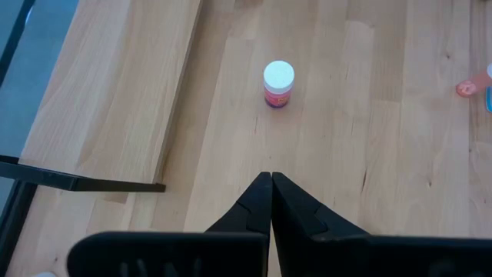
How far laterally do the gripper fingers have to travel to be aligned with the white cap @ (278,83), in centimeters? 2.8 centimeters right to line up with the white cap @ (278,83).
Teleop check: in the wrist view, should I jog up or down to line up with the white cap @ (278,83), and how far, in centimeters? About 1.6 centimeters up.
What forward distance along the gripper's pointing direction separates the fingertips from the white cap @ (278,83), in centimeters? The white cap @ (278,83): 22.4 centimeters.
